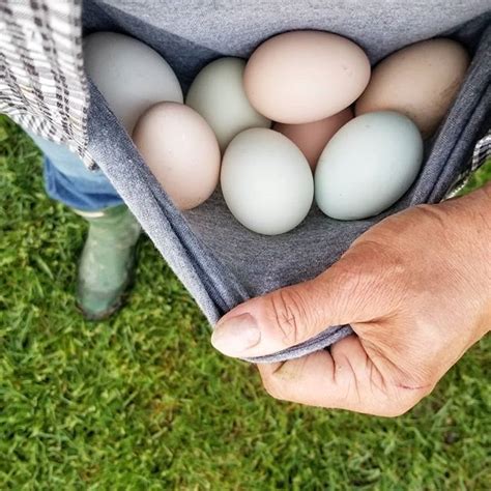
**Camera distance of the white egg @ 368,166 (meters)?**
The white egg @ 368,166 sits about 0.548 m away.

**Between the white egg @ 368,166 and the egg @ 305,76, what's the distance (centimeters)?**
It comes to 4.9 cm.

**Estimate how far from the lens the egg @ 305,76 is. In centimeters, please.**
Around 54.6 cm.

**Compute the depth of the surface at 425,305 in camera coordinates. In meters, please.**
The depth is 0.492 m.

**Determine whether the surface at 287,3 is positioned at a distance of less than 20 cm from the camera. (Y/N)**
N.

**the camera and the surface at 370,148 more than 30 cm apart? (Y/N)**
Y.

